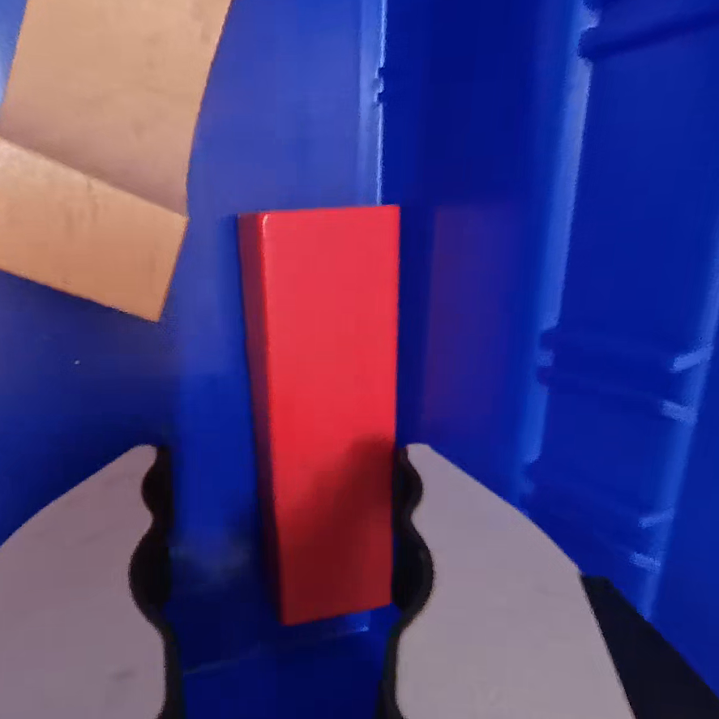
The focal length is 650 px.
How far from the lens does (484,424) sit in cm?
12.9

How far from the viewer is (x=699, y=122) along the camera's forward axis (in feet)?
0.312

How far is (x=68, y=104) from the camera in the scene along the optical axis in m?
0.110

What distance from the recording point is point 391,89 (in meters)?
0.148
